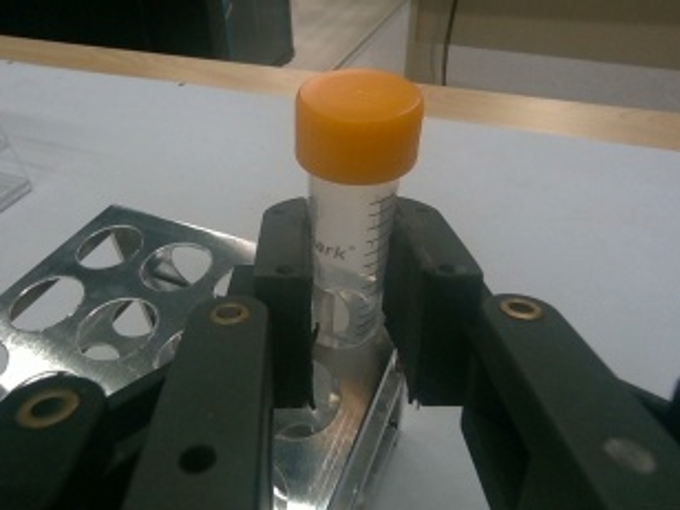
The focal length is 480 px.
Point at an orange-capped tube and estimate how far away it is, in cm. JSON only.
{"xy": [360, 107], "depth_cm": 7.1}
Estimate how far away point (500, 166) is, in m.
0.29
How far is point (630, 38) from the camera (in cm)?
121.6
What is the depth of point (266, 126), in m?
0.34
